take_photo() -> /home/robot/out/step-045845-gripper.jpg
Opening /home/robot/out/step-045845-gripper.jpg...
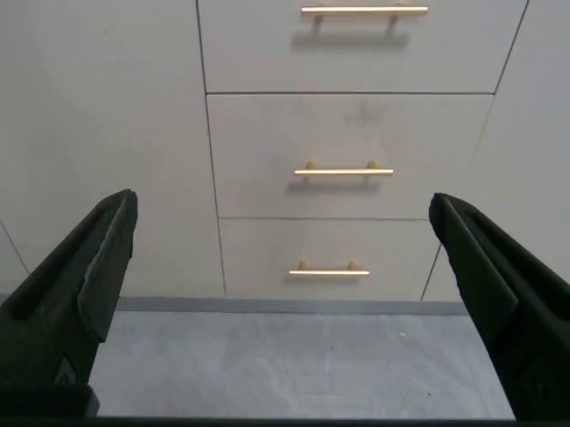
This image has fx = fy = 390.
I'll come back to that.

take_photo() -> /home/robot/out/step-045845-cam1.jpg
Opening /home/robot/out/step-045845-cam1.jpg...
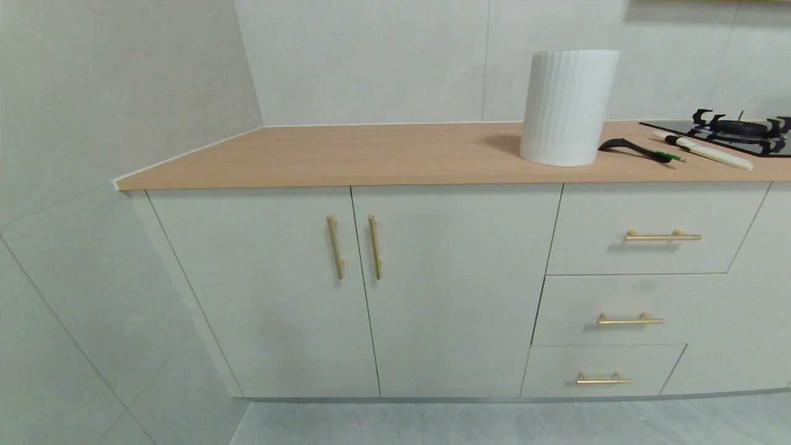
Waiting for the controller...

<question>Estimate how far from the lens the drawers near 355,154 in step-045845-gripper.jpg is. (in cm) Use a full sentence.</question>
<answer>Relative to the camera, the drawers near 355,154 in step-045845-gripper.jpg sits at a depth of 62.7 centimetres.</answer>
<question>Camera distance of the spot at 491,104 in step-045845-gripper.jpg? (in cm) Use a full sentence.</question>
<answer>Along the camera's viewing axis, the spot at 491,104 in step-045845-gripper.jpg is 58.2 centimetres out.</answer>
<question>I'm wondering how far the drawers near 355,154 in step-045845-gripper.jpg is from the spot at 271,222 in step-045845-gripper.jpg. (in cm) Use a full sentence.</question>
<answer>The real-world distance between the spot at 271,222 in step-045845-gripper.jpg and the drawers near 355,154 in step-045845-gripper.jpg is approximately 19.6 centimetres.</answer>
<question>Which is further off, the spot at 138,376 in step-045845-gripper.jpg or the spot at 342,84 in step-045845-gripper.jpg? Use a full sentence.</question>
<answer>Of the spot at 138,376 in step-045845-gripper.jpg and the spot at 342,84 in step-045845-gripper.jpg, the one farther from the camera is the spot at 138,376 in step-045845-gripper.jpg.</answer>
